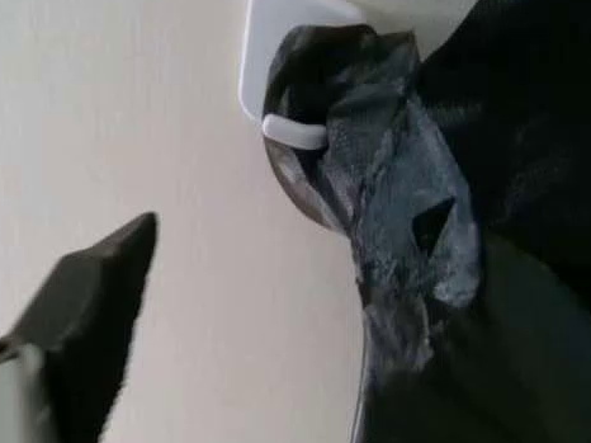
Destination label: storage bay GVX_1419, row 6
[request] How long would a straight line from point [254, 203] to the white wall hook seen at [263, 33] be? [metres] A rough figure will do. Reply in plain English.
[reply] Roughly 0.07 meters in a straight line.
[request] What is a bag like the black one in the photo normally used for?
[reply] Holding or carrying things
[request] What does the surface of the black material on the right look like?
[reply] It looks wrinkled and creased, with some shiny patches.
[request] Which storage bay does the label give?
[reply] Bay GVX_1419
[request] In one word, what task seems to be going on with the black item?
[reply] Hanging
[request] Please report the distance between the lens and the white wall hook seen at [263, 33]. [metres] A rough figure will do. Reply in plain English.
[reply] It's 0.17 meters away.
